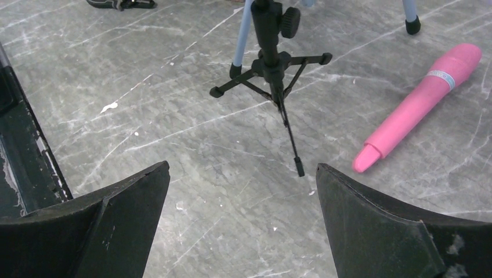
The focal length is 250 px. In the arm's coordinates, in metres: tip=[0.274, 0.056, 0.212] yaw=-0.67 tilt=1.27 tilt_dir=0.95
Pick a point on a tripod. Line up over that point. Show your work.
Tripod: pixel (272, 22)
Going straight down, the gripper lands at: (269, 210)
Error right in the image ≈ 0.022 m
Error up in the image ≈ 0.117 m
Image right, in the arm's axes = (cos(yaw), sin(yaw)) = (cos(-0.67), sin(-0.67)) = (0.784, -0.621)
Image up, in the arm's axes = (-sin(yaw), cos(yaw)) = (0.621, 0.784)
Move = error right × image right + error up × image up = 0.022 × (0.784, -0.621) + 0.117 × (0.621, 0.784) = (0.090, 0.078) m
New position = tip + move = (0.274, 0.056) + (0.090, 0.078) = (0.364, 0.134) m
Length of the move = √(0.090² + 0.078²) = 0.119 m
Lined up already (within 0.02 m)? 0.119 ≥ 0.02, so no
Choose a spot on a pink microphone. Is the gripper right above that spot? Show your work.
Pink microphone: pixel (451, 69)
Going straight down, the gripper lands at: (269, 210)
Error right in the image ≈ 0.249 m
Error up in the image ≈ 0.169 m
Image right, in the arm's axes = (cos(yaw), sin(yaw)) = (cos(-0.67), sin(-0.67)) = (0.784, -0.621)
Image up, in the arm's axes = (-sin(yaw), cos(yaw)) = (0.621, 0.784)
Move = error right × image right + error up × image up = 0.249 × (0.784, -0.621) + 0.169 × (0.621, 0.784) = (0.300, -0.022) m
New position = tip + move = (0.274, 0.056) + (0.300, -0.022) = (0.574, 0.034) m
Length of the move = √(0.300² + (-0.022)²) = 0.301 m
Lined up (within 0.02 m)? 0.301 ≥ 0.02, so no
